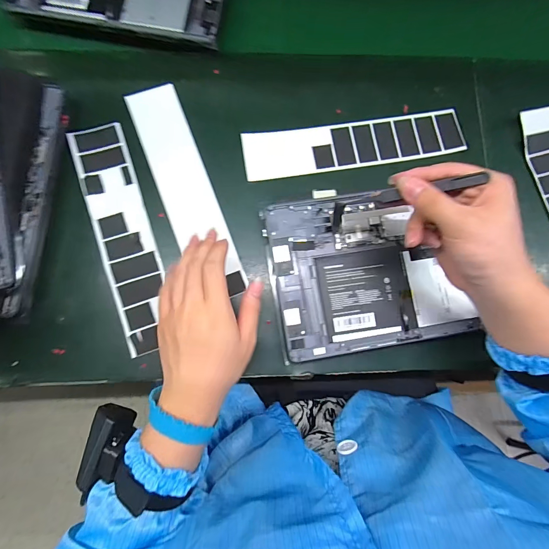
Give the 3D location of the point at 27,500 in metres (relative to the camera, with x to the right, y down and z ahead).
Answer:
(-0.706, 0.644, 0.928)

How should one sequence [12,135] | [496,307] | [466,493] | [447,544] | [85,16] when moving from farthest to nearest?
1. [85,16]
2. [12,135]
3. [496,307]
4. [466,493]
5. [447,544]

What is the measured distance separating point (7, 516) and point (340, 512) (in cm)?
118.3

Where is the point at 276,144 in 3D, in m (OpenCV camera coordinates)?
(0.003, -0.155, 0.389)

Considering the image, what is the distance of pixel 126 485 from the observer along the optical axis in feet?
0.899

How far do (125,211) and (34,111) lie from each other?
13.8cm

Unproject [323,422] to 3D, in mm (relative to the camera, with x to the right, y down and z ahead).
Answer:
(56, 169, 370)

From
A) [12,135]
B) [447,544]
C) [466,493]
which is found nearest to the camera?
[447,544]

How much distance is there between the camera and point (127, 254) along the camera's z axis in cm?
36.4

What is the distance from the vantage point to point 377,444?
1.000 ft

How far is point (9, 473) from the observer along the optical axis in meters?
0.944

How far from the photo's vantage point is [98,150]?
0.381 m

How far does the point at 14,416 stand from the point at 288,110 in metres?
1.167

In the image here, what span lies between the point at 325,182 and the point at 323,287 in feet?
0.433

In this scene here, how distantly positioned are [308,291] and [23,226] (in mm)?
305

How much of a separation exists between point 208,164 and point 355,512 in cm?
35.8

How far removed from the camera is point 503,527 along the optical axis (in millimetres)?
191

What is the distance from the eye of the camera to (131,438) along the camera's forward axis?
0.974 ft

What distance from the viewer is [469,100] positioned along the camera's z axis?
0.414m

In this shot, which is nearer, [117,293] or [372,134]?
[117,293]

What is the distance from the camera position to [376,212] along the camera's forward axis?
360 mm

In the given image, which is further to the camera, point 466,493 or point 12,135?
point 12,135
